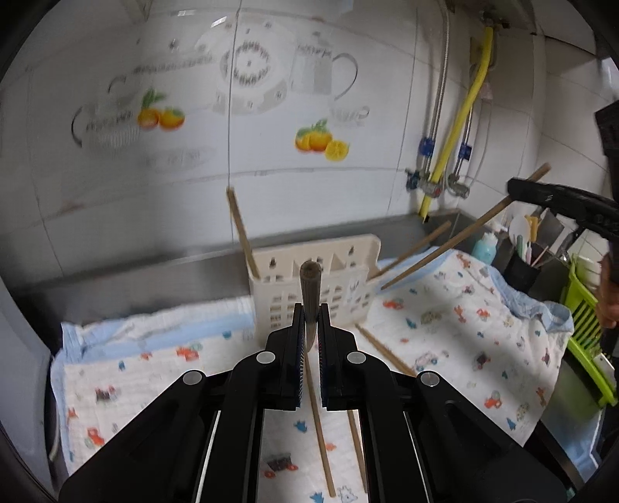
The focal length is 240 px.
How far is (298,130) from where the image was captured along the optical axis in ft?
1.066

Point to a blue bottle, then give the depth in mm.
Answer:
[485, 248], 512 mm

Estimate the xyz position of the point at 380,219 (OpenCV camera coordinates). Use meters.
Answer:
(0.149, -0.067, 0.500)

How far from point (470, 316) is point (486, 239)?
232mm

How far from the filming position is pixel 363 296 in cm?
34.8

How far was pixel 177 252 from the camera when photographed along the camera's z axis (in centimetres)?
33.4

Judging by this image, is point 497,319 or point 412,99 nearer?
point 412,99

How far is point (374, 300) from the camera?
45.2 cm

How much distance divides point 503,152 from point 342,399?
0.718 metres

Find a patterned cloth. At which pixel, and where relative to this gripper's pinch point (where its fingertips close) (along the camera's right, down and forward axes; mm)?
[456, 309], offset (311, 93, 303)

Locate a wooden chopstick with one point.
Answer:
[309,286]

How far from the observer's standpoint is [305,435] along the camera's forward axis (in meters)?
0.231

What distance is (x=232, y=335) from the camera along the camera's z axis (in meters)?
0.350

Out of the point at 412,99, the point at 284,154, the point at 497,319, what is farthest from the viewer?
the point at 497,319

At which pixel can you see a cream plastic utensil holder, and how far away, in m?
[340, 288], 0.307 m

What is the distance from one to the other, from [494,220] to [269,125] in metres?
0.636

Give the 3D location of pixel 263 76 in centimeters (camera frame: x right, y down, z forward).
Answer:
(-6.6, -23.4, 25.5)

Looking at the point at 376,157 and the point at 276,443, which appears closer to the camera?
the point at 276,443

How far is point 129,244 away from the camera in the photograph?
0.287 metres

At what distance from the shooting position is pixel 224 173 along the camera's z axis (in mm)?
311

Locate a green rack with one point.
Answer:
(583, 320)

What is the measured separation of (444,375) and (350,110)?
0.461 meters
